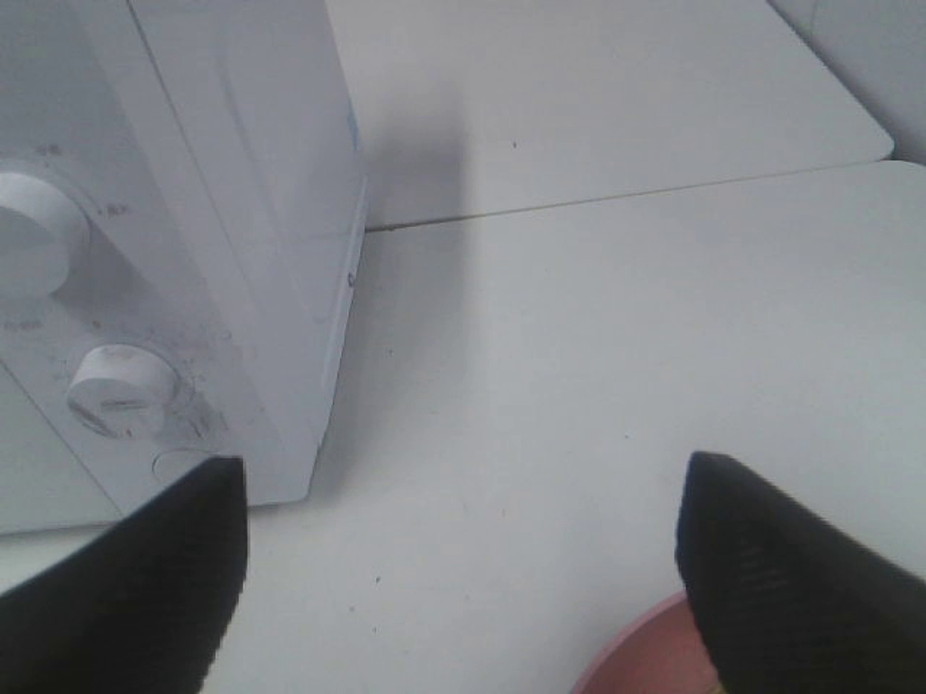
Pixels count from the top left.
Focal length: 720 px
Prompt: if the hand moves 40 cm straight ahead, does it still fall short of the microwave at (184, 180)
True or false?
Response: false

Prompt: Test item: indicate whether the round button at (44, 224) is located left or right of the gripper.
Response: left

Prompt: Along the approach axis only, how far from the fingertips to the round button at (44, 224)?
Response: roughly 124 mm

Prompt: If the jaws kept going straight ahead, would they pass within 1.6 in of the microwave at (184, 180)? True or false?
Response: false

